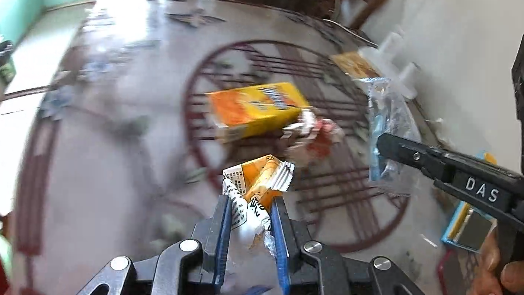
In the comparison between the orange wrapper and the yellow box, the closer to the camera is the orange wrapper.
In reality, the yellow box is 6.5 centimeters wide.
